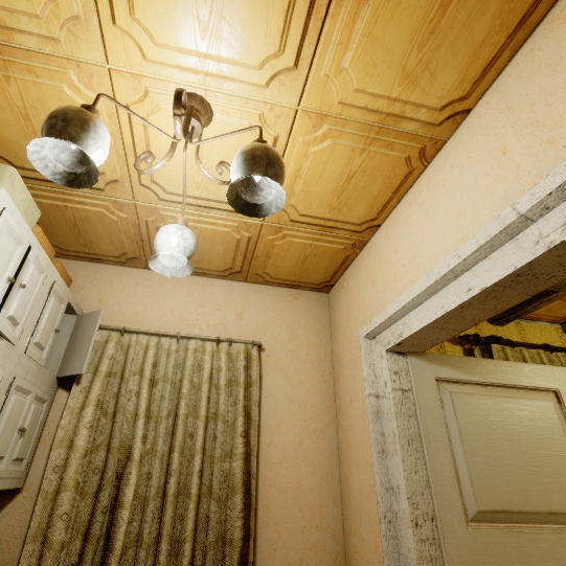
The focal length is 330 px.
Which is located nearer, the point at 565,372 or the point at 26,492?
the point at 26,492

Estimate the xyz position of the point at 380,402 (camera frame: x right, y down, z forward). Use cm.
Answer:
(56, 69, 198)

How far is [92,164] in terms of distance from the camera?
1.05 metres

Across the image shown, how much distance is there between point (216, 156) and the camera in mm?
1765

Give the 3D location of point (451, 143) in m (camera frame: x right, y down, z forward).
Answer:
(0.82, -0.68, 1.66)

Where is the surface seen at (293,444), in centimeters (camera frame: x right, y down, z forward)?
(7, 114, 241)

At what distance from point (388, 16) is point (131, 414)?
2.42 metres

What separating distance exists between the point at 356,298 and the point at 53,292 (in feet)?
6.52

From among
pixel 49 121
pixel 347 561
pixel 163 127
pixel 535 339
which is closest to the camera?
pixel 49 121

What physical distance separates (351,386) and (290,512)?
892 millimetres

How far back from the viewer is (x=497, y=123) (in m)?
1.39

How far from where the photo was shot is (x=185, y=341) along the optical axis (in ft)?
8.12

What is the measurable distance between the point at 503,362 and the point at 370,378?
2.71 ft

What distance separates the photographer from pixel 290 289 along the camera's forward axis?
302 centimetres

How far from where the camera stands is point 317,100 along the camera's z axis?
150 centimetres

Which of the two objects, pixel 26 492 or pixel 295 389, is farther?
pixel 295 389

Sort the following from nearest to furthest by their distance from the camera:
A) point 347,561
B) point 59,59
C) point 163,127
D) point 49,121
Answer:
point 49,121 < point 59,59 < point 163,127 < point 347,561

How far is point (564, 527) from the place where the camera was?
1750 mm

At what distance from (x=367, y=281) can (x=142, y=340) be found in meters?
1.65

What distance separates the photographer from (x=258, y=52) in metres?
1.32

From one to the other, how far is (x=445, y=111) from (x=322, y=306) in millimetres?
1810

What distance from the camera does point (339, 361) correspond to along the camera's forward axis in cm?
265
